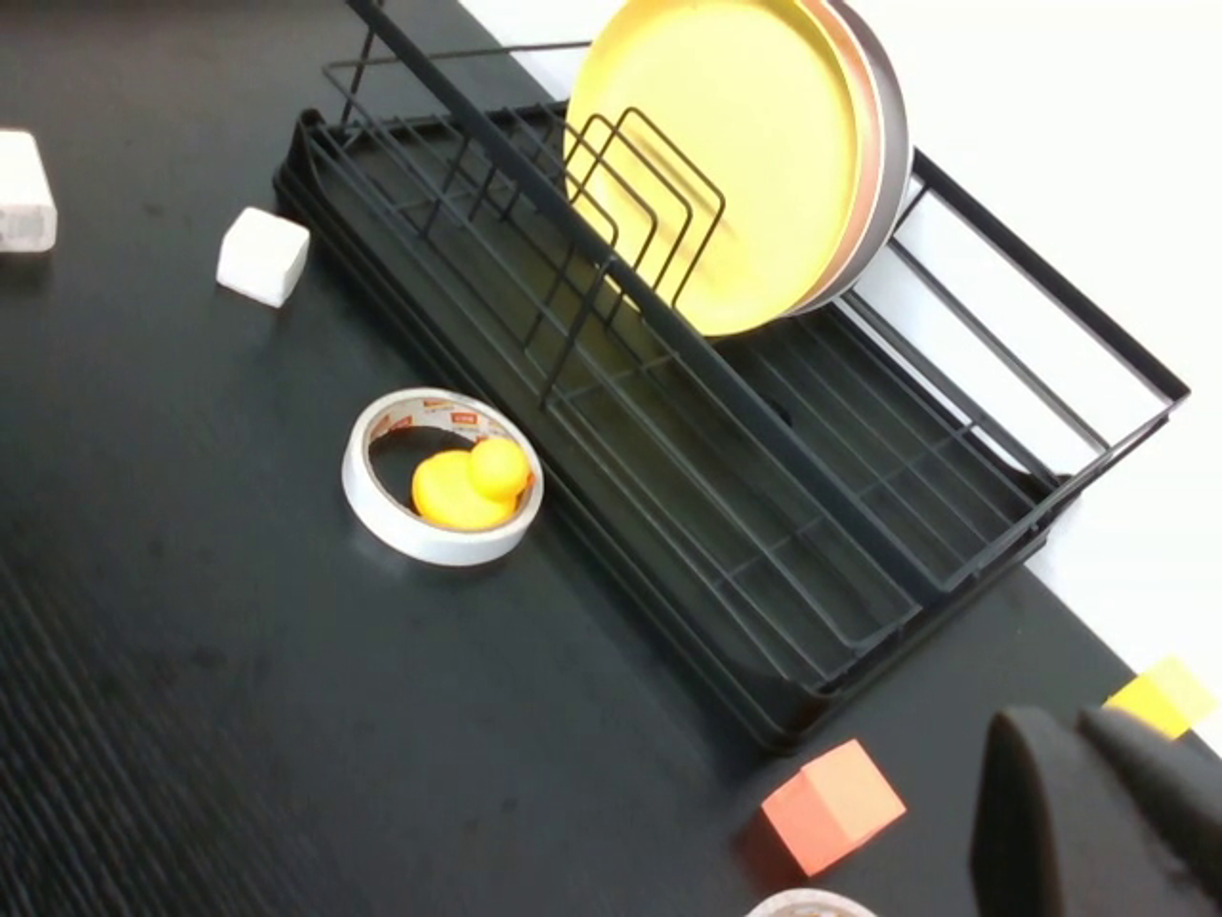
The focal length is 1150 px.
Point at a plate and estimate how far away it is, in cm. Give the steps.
Position in the image: (736, 134)
Edge pixels: (568, 168), (860, 168)
Apparent span = 860 - 568 = 292 px
Physical span ~ 17.1 cm
Depth = focal length * physical span / apparent span = 1150 * 17.1 / 292 = 67.3 cm
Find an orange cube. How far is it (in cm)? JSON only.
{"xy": [831, 805], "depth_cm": 49.1}
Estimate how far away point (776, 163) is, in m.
0.653
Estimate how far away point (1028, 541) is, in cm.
69.7
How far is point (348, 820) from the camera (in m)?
0.434
